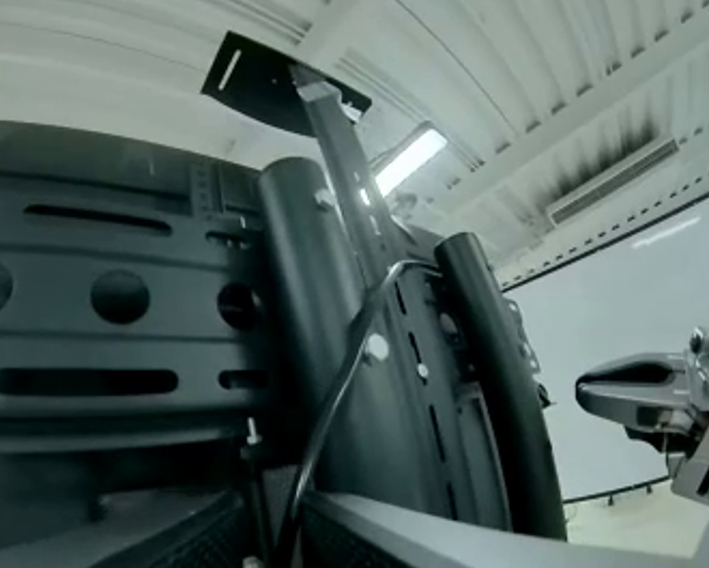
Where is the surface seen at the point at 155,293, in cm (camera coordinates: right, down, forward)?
(-10.0, 0.2, 14.4)

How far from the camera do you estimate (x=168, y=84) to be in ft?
4.177

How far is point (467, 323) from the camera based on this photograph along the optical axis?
1.053 feet

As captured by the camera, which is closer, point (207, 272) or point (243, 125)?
point (207, 272)

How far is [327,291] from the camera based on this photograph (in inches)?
6.48

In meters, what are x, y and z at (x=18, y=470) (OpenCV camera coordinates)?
(-0.190, 0.105, 0.103)

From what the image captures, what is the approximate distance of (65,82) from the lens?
983 millimetres

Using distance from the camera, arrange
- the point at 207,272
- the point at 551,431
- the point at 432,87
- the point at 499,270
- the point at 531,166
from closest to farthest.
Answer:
1. the point at 207,272
2. the point at 551,431
3. the point at 432,87
4. the point at 531,166
5. the point at 499,270

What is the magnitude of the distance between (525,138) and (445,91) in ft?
2.873

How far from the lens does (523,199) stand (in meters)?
3.126

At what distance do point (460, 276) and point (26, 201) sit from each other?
351mm

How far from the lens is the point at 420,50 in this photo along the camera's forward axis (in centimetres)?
157.0

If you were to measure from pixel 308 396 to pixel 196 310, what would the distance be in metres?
0.074

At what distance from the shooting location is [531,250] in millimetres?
3704

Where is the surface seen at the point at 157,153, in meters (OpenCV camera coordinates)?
(-0.220, -0.163, 0.330)

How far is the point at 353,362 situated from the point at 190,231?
0.122 metres

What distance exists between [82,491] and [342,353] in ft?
0.585

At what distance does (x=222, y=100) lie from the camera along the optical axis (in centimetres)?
45.1

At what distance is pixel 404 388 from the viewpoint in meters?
0.231

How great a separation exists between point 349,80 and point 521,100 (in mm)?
1203

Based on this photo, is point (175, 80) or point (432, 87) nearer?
point (175, 80)

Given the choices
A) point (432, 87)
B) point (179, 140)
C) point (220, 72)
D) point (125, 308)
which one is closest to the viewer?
point (125, 308)

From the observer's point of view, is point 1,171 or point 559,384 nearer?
point 1,171
